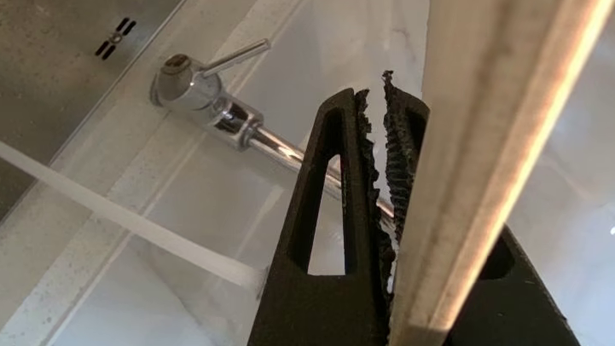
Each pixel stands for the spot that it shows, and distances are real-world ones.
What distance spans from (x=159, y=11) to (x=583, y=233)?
49.1cm

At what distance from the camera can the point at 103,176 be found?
0.567 metres

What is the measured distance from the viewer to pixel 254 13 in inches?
24.79

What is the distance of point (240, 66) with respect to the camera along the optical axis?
0.631 meters

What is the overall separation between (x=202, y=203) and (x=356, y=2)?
11.69 inches

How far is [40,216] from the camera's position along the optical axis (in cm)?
51.8

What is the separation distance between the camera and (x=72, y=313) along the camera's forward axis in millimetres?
582

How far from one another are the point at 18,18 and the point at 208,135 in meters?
0.220

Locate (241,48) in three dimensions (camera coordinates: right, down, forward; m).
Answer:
(-0.076, -0.144, 0.627)

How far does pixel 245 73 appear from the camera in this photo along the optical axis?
63.0cm

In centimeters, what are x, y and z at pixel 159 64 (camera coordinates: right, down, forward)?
(-14.7, -10.9, 54.4)

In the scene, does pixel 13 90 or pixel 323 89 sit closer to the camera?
pixel 13 90

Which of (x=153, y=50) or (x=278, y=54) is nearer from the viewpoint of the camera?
(x=153, y=50)

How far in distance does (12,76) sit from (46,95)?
38 mm

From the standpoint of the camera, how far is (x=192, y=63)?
0.541m

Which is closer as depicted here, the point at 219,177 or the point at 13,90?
the point at 13,90

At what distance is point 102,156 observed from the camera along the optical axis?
0.548 meters

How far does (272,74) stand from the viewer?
632 mm

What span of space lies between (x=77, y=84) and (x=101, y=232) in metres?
0.165

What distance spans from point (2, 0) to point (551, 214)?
0.595m

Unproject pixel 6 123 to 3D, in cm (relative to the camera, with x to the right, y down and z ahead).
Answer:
(-27.3, -4.5, 50.2)
